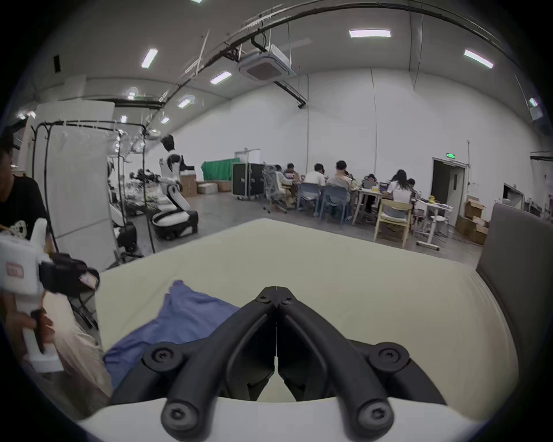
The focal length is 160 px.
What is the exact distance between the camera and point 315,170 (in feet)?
11.40

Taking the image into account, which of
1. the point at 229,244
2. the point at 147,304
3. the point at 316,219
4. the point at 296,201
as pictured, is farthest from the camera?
the point at 296,201

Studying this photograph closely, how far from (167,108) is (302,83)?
23.718 feet

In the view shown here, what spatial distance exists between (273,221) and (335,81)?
21.598 feet

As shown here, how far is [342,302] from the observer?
0.54 meters

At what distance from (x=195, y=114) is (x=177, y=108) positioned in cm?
133.6

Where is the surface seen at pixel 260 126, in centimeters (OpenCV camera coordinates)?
(-75.4, -444.1, 686.0)

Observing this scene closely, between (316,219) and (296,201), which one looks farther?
(296,201)

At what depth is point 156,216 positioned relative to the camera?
2117mm

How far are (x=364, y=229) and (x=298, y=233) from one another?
2.38 meters

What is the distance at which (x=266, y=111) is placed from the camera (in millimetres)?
6504

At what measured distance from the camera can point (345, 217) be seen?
3.48 meters

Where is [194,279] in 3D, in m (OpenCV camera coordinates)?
(-0.361, 0.258, 0.636)

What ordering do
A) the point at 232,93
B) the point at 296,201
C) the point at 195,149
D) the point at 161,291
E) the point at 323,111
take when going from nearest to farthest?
the point at 161,291 < the point at 296,201 < the point at 323,111 < the point at 232,93 < the point at 195,149

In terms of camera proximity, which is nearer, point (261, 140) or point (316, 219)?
point (316, 219)

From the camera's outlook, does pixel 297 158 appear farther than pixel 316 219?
Yes

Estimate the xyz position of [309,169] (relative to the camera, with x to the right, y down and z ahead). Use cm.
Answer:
(128.4, -200.0, 608.6)

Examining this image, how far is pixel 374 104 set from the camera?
4099mm

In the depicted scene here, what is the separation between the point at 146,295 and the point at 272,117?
772.3 cm

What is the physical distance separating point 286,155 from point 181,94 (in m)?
6.42

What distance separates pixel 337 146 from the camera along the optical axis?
17.301 feet

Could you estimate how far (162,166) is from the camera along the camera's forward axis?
6.384 feet

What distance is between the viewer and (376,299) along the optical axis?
1.755 ft
